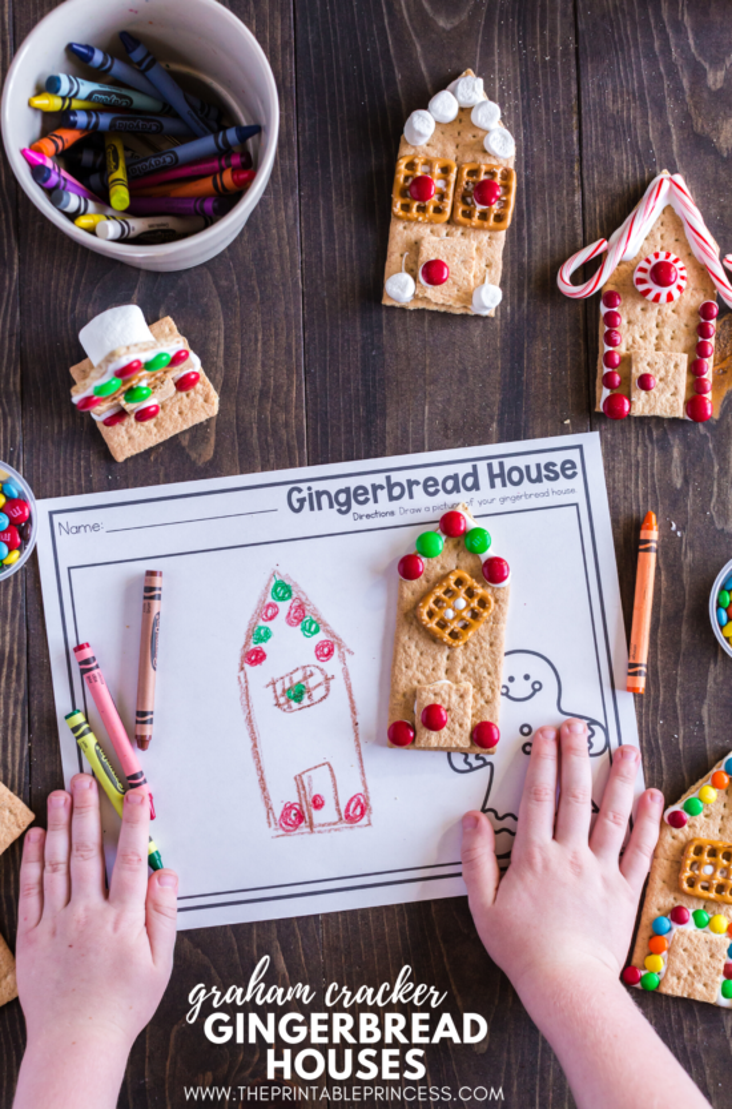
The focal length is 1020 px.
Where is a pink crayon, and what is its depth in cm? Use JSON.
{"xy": [112, 720], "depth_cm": 49.7}
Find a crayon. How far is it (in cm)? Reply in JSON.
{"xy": [643, 605], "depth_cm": 50.3}
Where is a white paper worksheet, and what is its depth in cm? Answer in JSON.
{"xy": [325, 663], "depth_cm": 50.8}
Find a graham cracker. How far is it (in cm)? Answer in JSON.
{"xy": [411, 234], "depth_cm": 49.8}
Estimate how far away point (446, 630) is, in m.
0.499
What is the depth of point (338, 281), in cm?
50.5
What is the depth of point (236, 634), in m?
0.508
